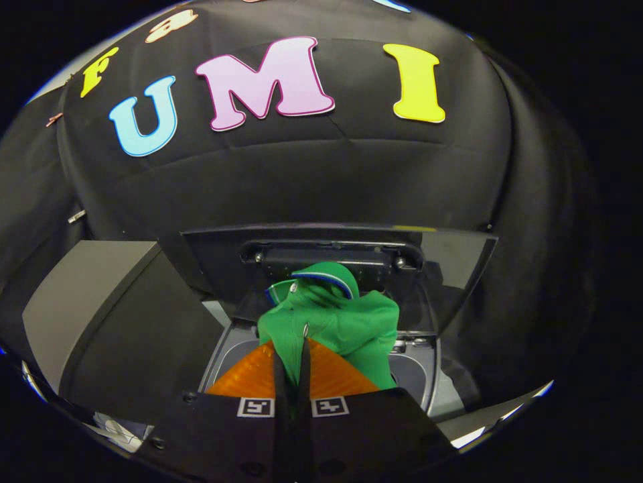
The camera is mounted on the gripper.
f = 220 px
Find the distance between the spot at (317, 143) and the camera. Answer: Maybe 54.3 centimeters.
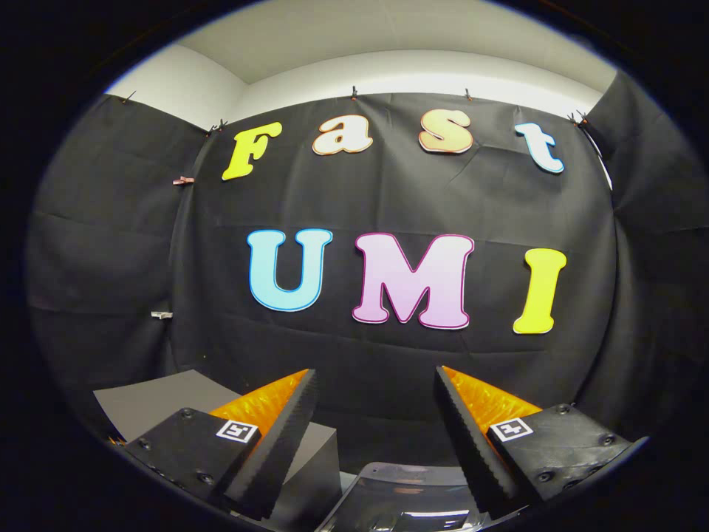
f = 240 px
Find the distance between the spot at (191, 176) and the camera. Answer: Maybe 93.0 centimeters.
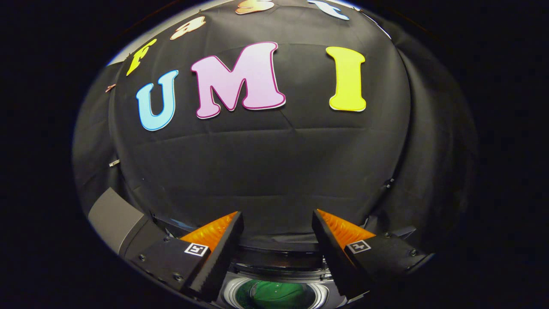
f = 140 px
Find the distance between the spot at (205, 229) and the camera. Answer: Maybe 9.3 centimeters.
